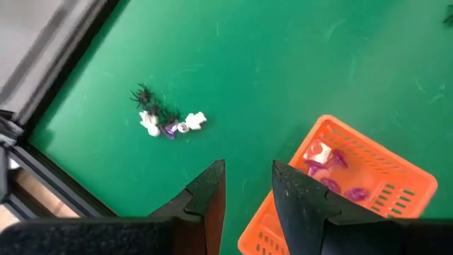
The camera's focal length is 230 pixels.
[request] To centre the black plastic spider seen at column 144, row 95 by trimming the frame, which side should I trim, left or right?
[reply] right
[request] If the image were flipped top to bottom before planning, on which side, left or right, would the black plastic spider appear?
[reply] left
